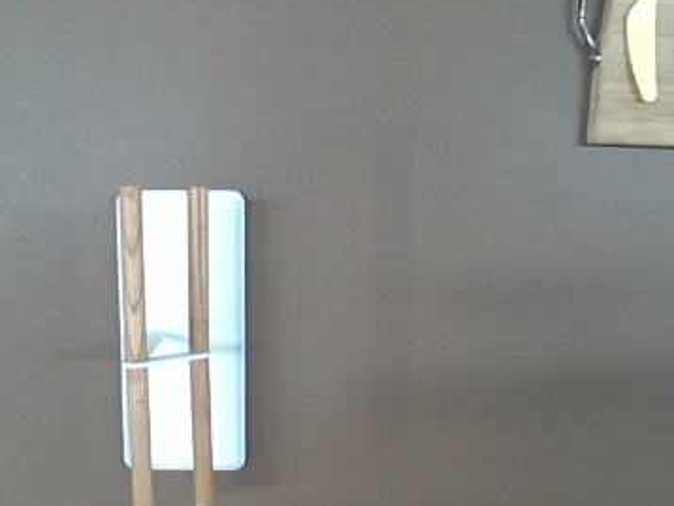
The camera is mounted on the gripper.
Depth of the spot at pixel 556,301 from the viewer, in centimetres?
Roughly 63.2 cm.

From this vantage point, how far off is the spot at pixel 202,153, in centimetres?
It's roughly 60.5 cm from the lens.

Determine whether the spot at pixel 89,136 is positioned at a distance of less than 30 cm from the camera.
Nope

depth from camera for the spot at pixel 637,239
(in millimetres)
Somewhere near 633 mm.

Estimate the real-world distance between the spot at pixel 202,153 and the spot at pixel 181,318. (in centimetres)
About 13.8 cm apart.

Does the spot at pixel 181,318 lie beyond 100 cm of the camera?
Nope

